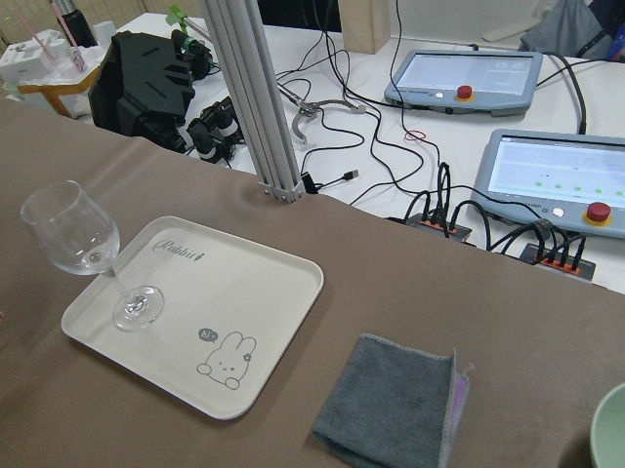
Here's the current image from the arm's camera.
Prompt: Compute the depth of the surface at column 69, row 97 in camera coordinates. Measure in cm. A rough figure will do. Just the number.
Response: 115

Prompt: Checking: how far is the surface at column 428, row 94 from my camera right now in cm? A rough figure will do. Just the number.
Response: 95

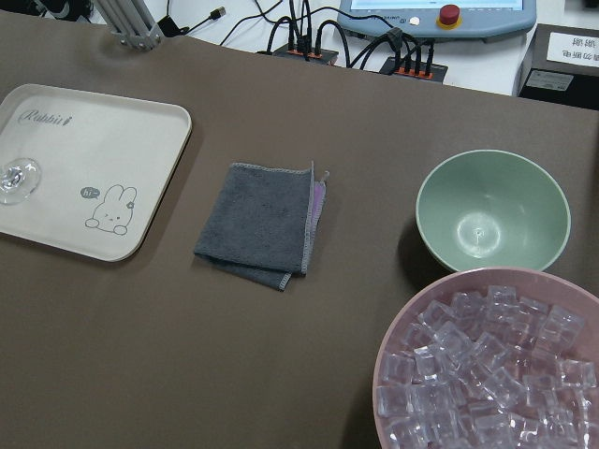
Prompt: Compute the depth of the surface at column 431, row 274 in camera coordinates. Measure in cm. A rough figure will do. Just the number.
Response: 44

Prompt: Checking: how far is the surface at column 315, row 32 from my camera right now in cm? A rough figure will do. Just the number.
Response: 74

